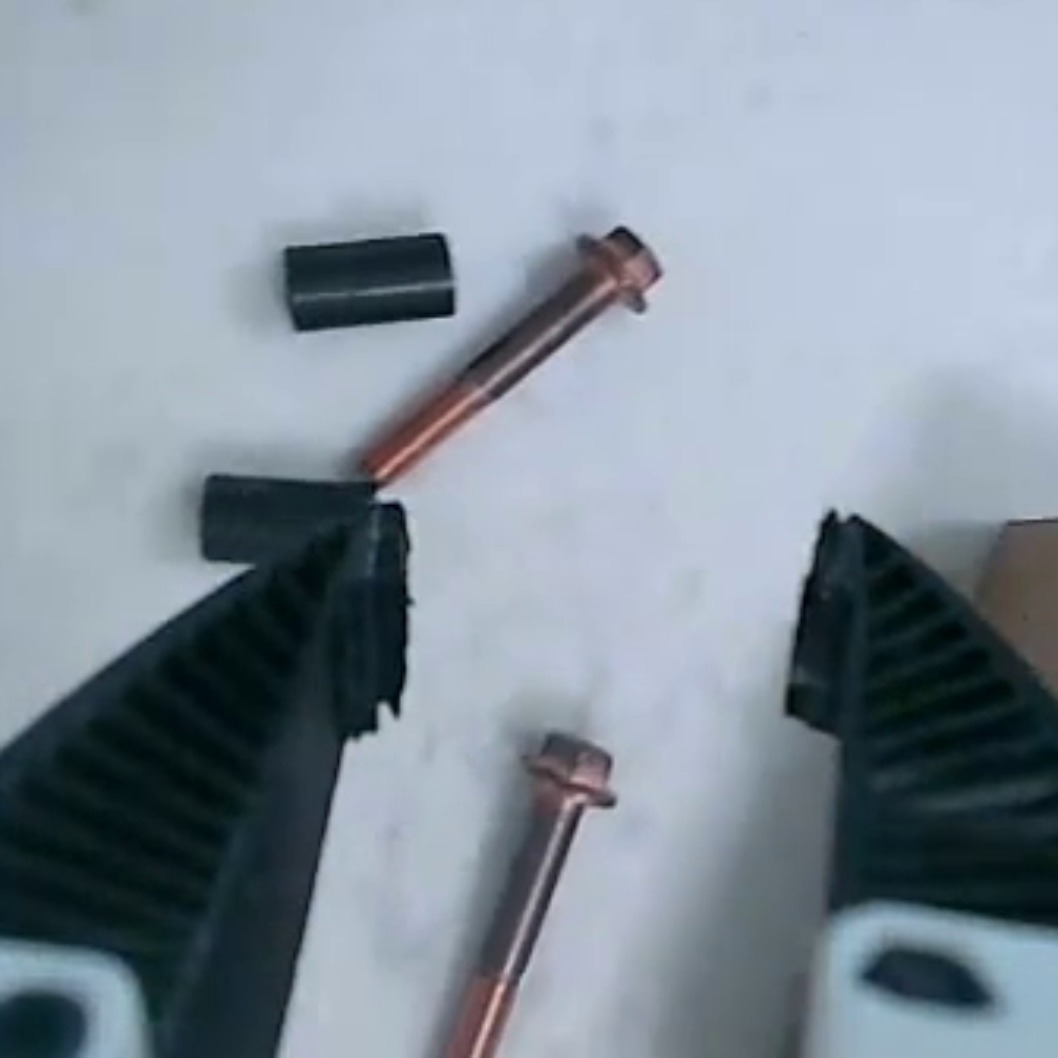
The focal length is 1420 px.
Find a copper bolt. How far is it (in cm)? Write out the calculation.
Location: (618, 269)
Opposite edges: (424, 459), (644, 242)
Size in the image = √((644 − 424)² + (459 − 242)²) = 309 px
Actual size ≈ 6.2 cm
Depth = focal length × actual size ÷ size in the image = 1420 × 6.2 ÷ 309 = 28.5 cm
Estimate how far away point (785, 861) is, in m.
0.284
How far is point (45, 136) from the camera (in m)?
0.291
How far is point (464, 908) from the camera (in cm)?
27.8
